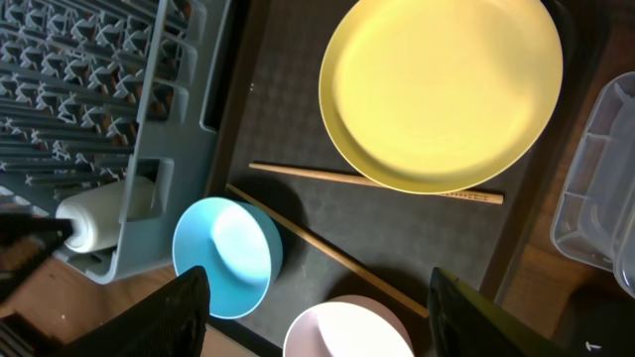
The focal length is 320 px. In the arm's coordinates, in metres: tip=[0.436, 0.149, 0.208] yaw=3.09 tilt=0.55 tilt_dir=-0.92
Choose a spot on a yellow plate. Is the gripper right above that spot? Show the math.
Yellow plate: at (442, 73)
Where the gripper would land: (402, 212)
Error right in the image: about 0.032 m
Error up in the image: about 0.120 m
Image right, in the arm's axes = (cos(yaw), sin(yaw)) = (cos(3.09), sin(3.09)) = (-0.999, 0.052)
Image up, in the arm's axes = (-sin(yaw), cos(yaw)) = (-0.052, -0.999)
Move = error right * image right + error up * image up = 0.032 * (-0.999, 0.052) + 0.120 * (-0.052, -0.999) = (-0.038, -0.118) m
New position = tip + move = (0.436, 0.149) + (-0.038, -0.118) = (0.398, 0.031) m
Distance to move = sqrt((-0.038)^2 + (-0.118)^2) = 0.124 m
Lined up (within 0.02 m)? 0.124 >= 0.02, so no
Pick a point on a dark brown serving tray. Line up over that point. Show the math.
Dark brown serving tray: at (409, 233)
Where the gripper would land: (402, 212)
Error right in the image: about 0.006 m
Error up in the image: about -0.019 m
Image right, in the arm's axes = (cos(yaw), sin(yaw)) = (cos(3.09), sin(3.09)) = (-0.999, 0.052)
Image up, in the arm's axes = (-sin(yaw), cos(yaw)) = (-0.052, -0.999)
Move = error right * image right + error up * image up = 0.006 * (-0.999, 0.052) + (-0.019) * (-0.052, -0.999) = (-0.005, 0.019) m
New position = tip + move = (0.436, 0.149) + (-0.005, 0.019) = (0.431, 0.168) m
Distance to move = sqrt((-0.005)^2 + 0.019^2) = 0.01965 m
Already lined up (within 0.02 m)? 0.01965 < 0.02, so yes
